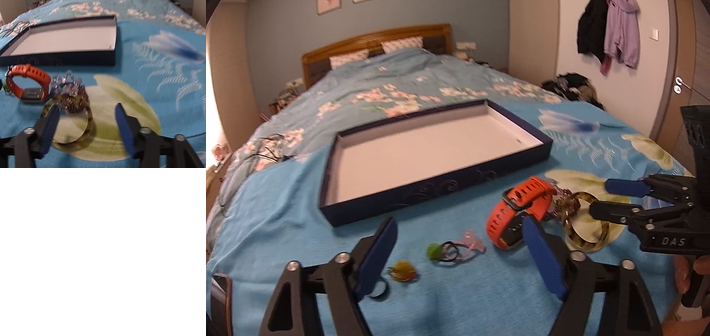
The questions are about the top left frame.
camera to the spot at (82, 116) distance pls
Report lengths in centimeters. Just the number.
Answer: 15
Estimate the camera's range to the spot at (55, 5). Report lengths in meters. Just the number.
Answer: 0.93
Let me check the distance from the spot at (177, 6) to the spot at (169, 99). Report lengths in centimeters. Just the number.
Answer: 233
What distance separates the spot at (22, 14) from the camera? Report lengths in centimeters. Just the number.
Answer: 101
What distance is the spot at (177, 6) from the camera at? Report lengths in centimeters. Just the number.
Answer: 158
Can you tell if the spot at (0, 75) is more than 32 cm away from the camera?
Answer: No.
